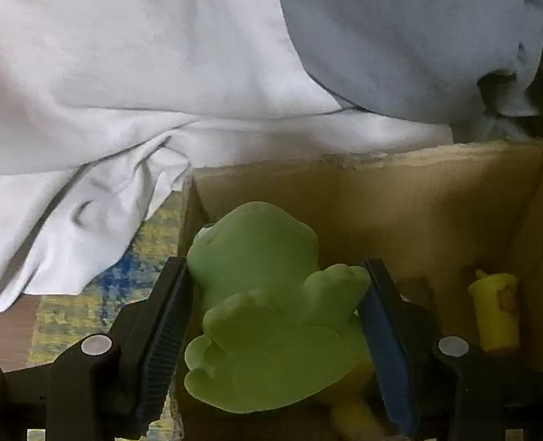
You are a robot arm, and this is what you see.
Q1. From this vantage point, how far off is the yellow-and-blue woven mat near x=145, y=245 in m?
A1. 0.381

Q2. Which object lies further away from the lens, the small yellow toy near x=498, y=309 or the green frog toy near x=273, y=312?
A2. small yellow toy

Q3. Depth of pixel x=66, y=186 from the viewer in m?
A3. 0.341

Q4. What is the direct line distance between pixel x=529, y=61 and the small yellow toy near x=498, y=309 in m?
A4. 0.206

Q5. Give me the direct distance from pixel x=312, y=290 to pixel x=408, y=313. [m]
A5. 0.024

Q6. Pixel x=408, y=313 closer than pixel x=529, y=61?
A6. yes

